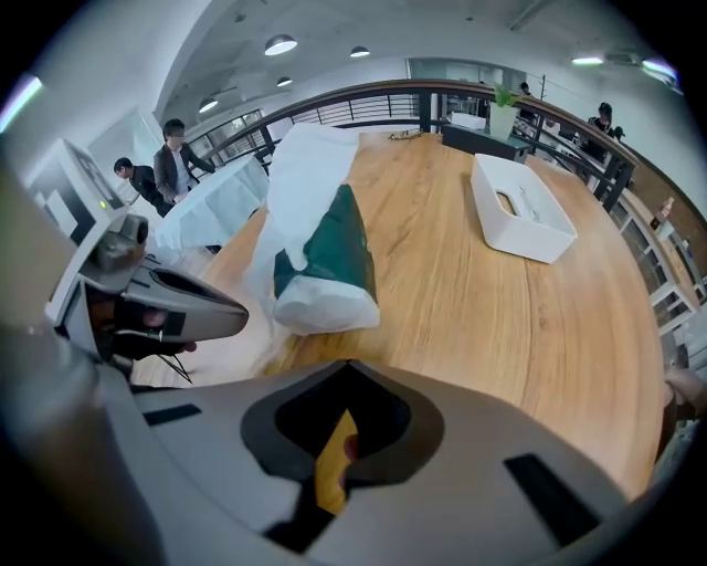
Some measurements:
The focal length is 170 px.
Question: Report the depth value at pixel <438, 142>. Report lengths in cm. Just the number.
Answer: 44.1

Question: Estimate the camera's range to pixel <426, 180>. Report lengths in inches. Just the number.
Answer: 11.8

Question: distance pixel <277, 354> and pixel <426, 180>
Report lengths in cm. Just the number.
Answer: 39.6

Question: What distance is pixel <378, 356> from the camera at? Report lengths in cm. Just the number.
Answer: 14.9

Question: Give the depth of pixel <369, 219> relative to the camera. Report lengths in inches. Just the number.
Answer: 10.2

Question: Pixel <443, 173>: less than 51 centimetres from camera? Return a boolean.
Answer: True

